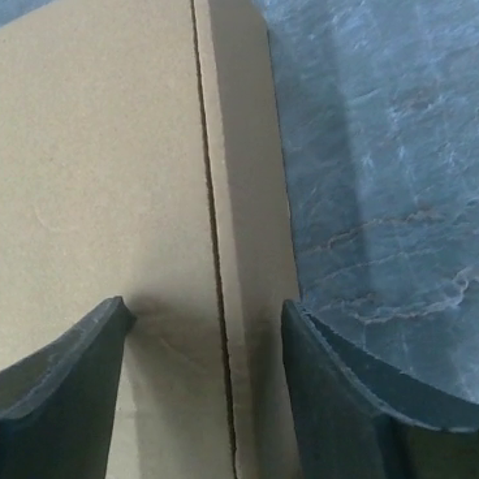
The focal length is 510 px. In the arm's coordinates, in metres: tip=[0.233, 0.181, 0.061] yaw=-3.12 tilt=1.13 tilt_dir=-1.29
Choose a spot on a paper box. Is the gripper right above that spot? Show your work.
Paper box: at (86, 155)
Going straight down, the gripper lands at: (203, 311)
Offset right in the image ≈ -0.038 m
Offset up in the image ≈ 0.052 m
Image right, in the arm's axes = (cos(yaw), sin(yaw)) = (cos(-3.12), sin(-3.12)) = (-1.000, -0.022)
Image up, in the arm's axes = (-sin(yaw), cos(yaw)) = (0.022, -1.000)
Move = offset right × image right + offset up × image up = -0.038 × (-1.000, -0.022) + 0.052 × (0.022, -1.000) = (0.039, -0.051) m
New position = tip + move = (0.233, 0.181) + (0.039, -0.051) = (0.272, 0.130) m
Length of the move = √(0.039² + (-0.051)²) = 0.064 m
Lined up (within 0.02 m)? 0.064 ≥ 0.02, so no
